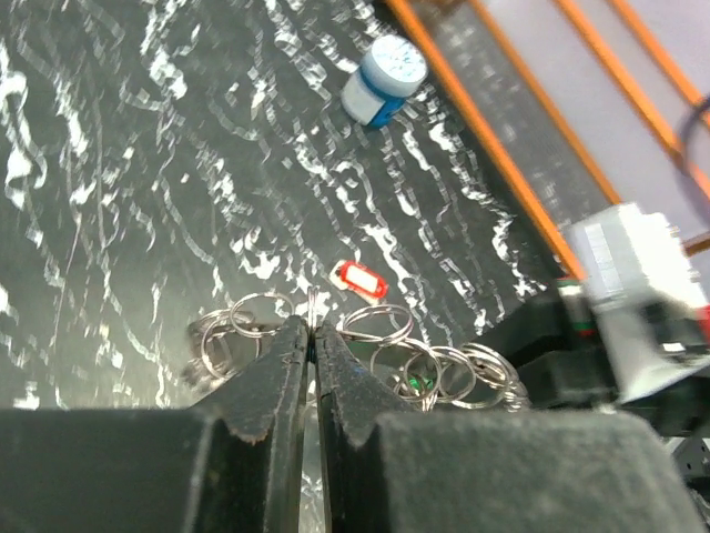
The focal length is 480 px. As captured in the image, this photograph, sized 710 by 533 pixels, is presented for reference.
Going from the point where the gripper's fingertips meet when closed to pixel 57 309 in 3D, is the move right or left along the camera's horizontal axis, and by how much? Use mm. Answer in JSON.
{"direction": "left", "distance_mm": 186}

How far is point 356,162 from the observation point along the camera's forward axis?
501 mm

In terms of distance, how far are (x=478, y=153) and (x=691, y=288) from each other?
454mm

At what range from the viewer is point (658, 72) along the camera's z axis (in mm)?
584

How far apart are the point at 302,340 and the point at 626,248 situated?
12.8cm

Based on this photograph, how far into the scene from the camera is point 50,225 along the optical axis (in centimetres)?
32.6

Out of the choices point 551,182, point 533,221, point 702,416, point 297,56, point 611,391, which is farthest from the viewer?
point 551,182

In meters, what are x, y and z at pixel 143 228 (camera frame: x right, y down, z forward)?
(-0.164, -0.030, 0.360)

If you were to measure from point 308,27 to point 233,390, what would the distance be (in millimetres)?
563

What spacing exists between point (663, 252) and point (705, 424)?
0.388ft

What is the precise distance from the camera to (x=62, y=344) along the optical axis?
299 mm

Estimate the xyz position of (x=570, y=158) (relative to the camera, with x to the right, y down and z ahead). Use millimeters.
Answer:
(297, -150, 686)

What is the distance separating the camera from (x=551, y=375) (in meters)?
0.216

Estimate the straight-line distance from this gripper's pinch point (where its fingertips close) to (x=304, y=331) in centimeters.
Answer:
1.5

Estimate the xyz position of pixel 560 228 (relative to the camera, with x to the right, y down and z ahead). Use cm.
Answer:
(25.4, -4.7, 61.4)

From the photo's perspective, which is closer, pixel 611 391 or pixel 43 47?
pixel 611 391

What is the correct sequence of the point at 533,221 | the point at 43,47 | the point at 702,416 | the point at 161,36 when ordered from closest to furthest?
the point at 702,416
the point at 43,47
the point at 161,36
the point at 533,221

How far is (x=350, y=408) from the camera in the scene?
0.080m

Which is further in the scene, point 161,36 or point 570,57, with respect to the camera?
point 570,57

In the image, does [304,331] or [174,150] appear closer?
[304,331]

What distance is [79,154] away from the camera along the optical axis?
35.9 cm

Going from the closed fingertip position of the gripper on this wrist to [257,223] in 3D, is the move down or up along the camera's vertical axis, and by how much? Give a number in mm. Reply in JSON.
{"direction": "up", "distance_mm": 56}

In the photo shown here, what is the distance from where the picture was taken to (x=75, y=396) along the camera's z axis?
29.1 cm

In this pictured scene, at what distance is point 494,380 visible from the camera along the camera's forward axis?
0.246m

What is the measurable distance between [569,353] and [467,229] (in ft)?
1.084

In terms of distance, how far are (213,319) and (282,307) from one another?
0.058 m

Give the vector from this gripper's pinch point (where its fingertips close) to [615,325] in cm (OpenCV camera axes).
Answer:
(11.4, 0.4, 4.2)
